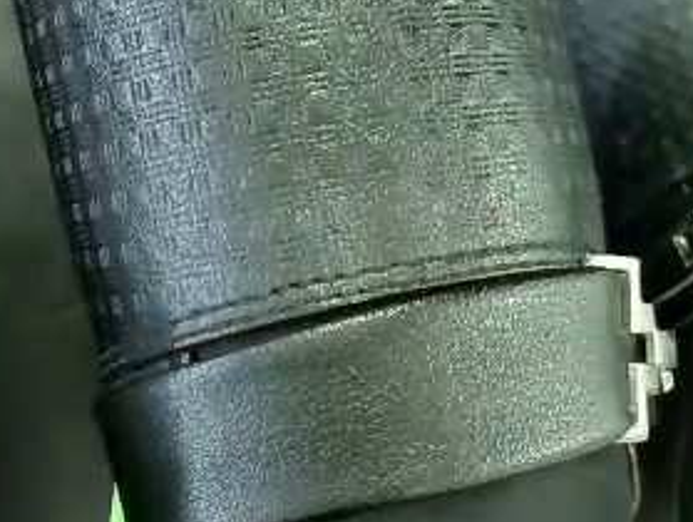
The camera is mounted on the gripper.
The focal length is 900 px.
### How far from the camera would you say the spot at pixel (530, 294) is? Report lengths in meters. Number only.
0.10

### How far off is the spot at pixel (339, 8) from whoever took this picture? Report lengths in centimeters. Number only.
9

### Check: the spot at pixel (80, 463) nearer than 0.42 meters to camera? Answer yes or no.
Yes

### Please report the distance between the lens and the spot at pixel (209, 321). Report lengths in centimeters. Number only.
9

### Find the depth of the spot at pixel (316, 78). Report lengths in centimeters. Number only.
9

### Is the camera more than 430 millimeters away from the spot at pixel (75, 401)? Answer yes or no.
No

